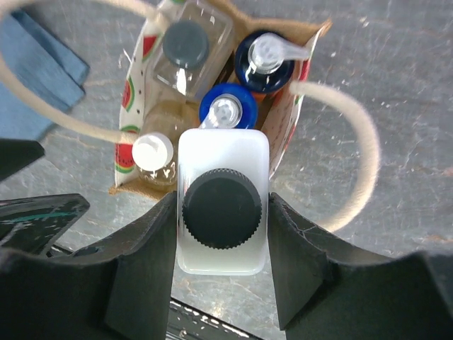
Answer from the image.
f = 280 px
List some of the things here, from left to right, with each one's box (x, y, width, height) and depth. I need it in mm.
blue cloth: [0, 11, 89, 129], 382 mm
watermelon print gift bag: [0, 0, 380, 231], 318 mm
clear bottle with white cap: [132, 101, 68, 89], 219 mm
clear bottle with gray cap: [148, 0, 86, 101], 209 mm

